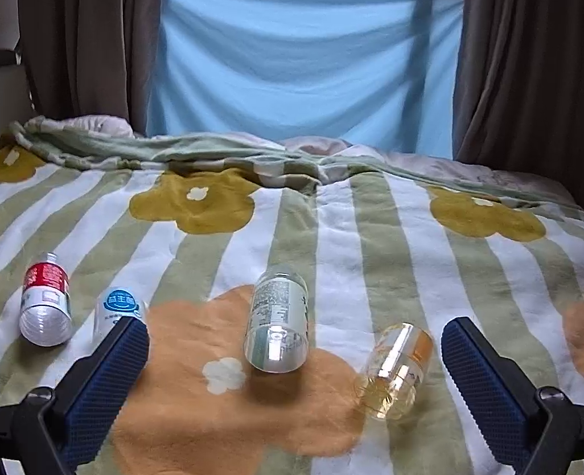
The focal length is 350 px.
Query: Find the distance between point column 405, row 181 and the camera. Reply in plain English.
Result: Point column 405, row 181 appears at a camera distance of 27.2 in.
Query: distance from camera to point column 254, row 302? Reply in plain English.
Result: From the lens, point column 254, row 302 is about 13.8 in away.
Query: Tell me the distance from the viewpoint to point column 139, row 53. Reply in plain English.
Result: From where the picture was taken, point column 139, row 53 is about 36.8 in away.
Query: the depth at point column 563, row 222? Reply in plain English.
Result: The picture puts point column 563, row 222 at a depth of 22.1 in.
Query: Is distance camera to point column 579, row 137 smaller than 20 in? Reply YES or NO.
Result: NO
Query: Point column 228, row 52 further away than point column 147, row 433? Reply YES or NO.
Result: YES
